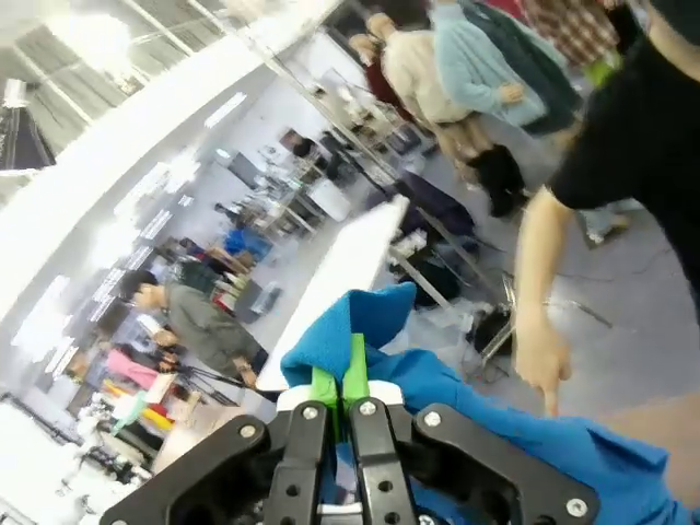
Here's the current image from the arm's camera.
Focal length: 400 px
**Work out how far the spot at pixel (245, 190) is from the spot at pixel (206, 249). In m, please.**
~1.323 meters

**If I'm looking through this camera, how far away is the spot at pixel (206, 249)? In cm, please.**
~605.5 centimeters

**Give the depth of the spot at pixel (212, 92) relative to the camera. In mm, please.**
~4688 millimeters

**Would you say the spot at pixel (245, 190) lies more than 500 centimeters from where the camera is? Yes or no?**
Yes

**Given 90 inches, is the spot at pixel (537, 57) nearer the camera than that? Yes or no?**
Yes

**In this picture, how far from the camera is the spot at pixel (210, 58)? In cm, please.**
~481.1 centimeters

